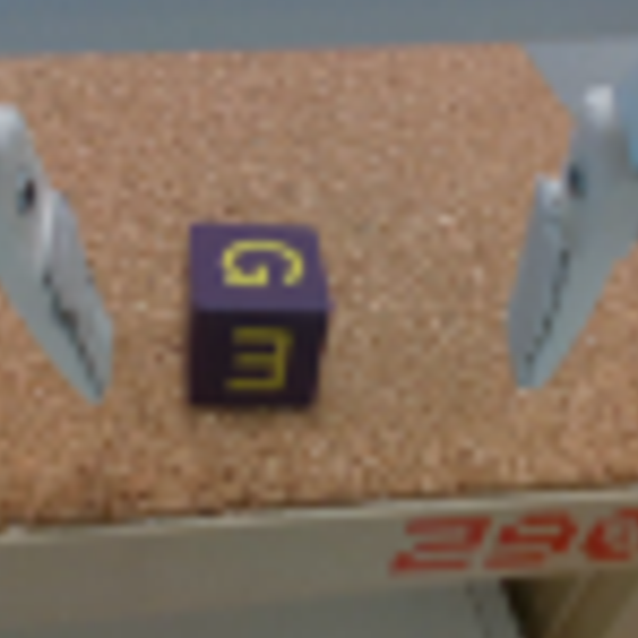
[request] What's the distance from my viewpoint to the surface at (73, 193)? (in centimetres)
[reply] 29.1 cm
